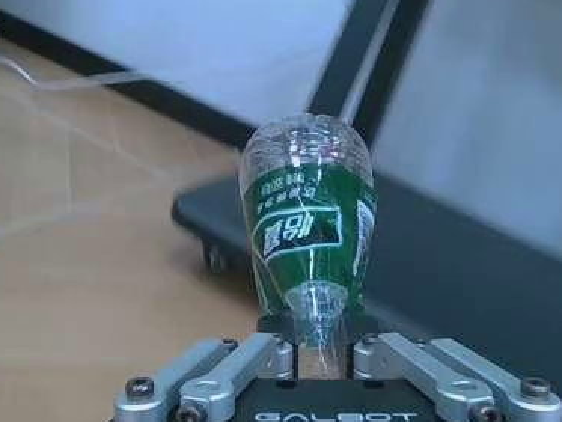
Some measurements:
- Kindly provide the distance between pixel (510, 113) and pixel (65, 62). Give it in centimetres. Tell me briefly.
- The estimated distance from pixel (65, 62) to pixel (510, 113) is 85.2 cm.
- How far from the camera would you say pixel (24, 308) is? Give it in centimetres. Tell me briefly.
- Pixel (24, 308) is at a depth of 54.0 cm.
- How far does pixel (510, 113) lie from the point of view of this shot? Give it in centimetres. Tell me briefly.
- The camera sees pixel (510, 113) at a depth of 88.4 cm.
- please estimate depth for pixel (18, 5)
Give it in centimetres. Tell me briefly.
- Looking through the camera, pixel (18, 5) is about 120.5 cm away.
